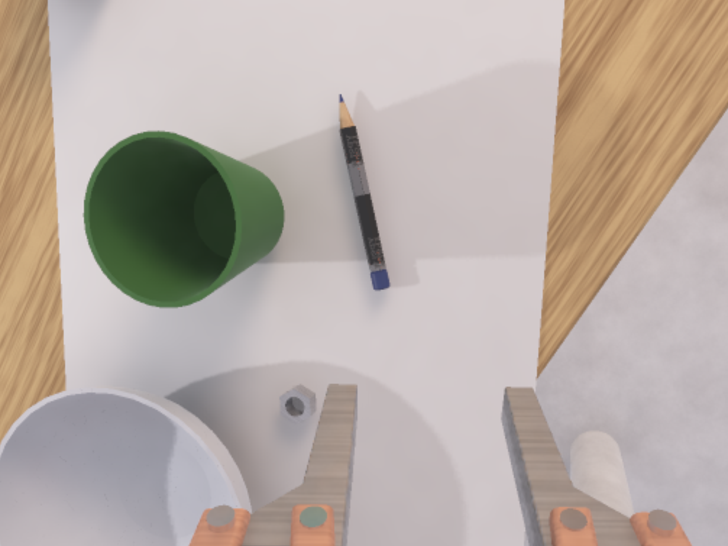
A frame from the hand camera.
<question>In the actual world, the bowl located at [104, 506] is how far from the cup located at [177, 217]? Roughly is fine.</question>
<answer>roughly 21 centimeters</answer>
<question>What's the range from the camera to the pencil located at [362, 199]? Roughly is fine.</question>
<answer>Depth: 37 centimeters.</answer>
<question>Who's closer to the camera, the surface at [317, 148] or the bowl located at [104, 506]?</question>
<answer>The surface at [317, 148] is closer to the camera.</answer>
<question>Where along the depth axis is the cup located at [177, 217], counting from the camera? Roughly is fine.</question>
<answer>Roughly 39 centimeters from the viewpoint.</answer>
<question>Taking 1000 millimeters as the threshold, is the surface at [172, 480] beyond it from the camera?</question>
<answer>No</answer>
